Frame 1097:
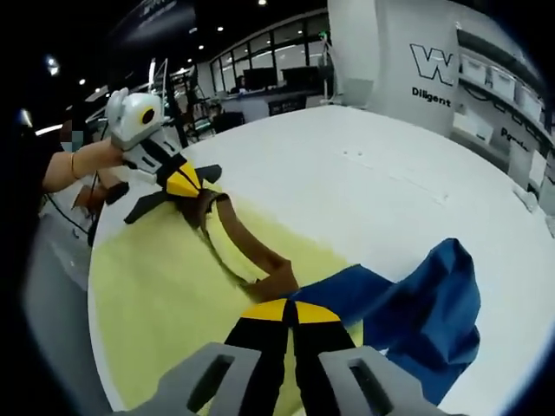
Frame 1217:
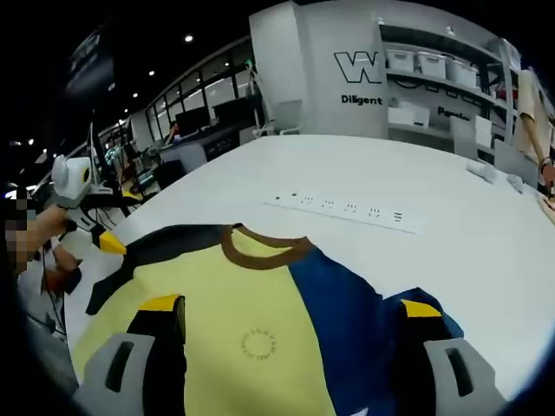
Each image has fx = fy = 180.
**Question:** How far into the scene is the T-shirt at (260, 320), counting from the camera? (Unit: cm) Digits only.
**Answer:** 16.5

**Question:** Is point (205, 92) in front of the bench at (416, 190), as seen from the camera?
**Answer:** No

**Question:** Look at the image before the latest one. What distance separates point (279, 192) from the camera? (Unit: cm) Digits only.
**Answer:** 28.0

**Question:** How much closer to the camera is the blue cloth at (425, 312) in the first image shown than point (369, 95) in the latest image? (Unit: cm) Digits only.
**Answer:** 164.5

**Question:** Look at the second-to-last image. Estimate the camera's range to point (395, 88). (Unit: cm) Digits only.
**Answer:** 161.7

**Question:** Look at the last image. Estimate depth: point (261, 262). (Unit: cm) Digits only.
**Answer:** 23.1

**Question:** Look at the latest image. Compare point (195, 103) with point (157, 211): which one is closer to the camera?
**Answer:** point (157, 211)

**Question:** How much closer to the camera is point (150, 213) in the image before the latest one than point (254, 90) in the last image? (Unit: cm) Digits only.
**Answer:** 170.6

